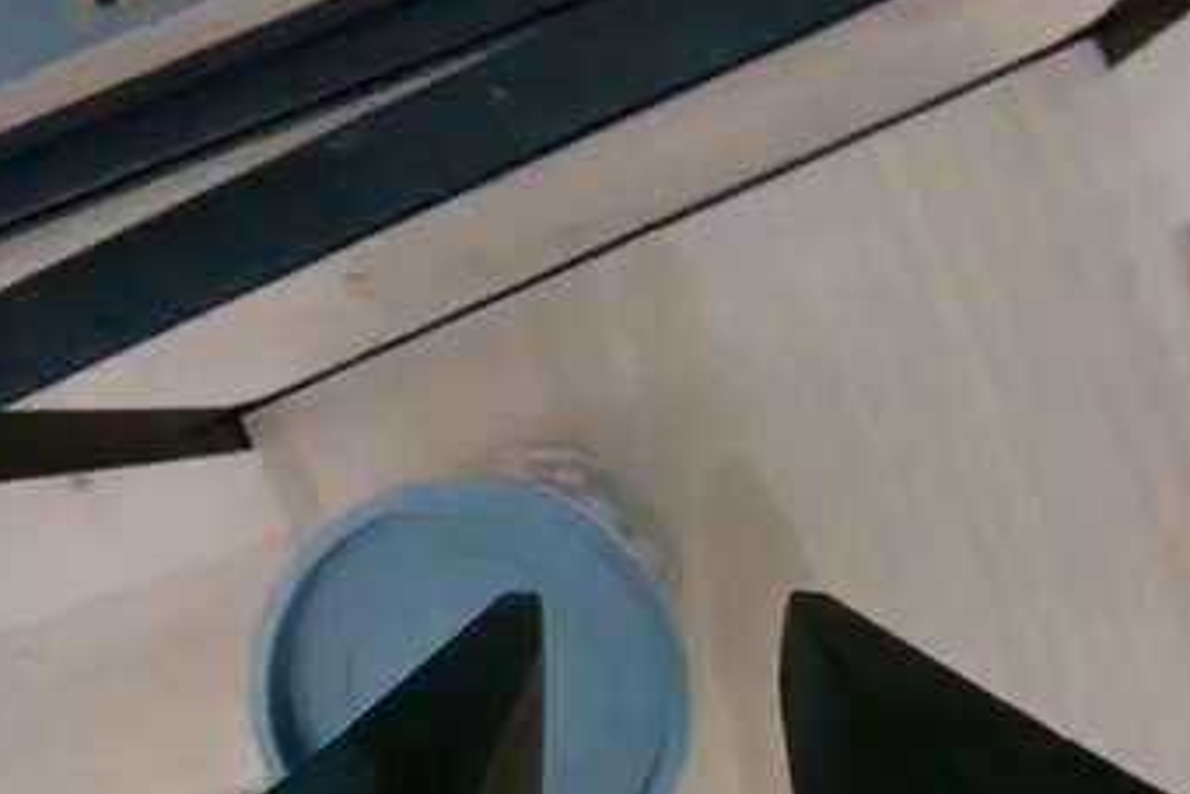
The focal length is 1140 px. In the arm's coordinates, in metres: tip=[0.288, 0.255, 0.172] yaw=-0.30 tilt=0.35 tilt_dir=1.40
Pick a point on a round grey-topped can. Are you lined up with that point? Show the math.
Round grey-topped can: at (460, 543)
Spot straight below the gripper: (642, 567)
Gap right in the image ≈ -0.027 m
Gap up in the image ≈ 0.003 m
Image right, in the arm's axes = (cos(yaw), sin(yaw)) = (cos(-0.30), sin(-0.30)) = (0.955, -0.296)
Image up, in the arm's axes = (-sin(yaw), cos(yaw)) = (0.296, 0.955)
Move = gap right × image right + gap up × image up = -0.027 × (0.955, -0.296) + 0.003 × (0.296, 0.955) = (-0.025, 0.011) m
Goal = tip + move = (0.288, 0.255) + (-0.025, 0.011) = (0.263, 0.266) m
Length of the move = √((-0.025)² + 0.011²) = 0.027 m
Lined up (within 0.02 m)? 0.027 ≥ 0.02, so no
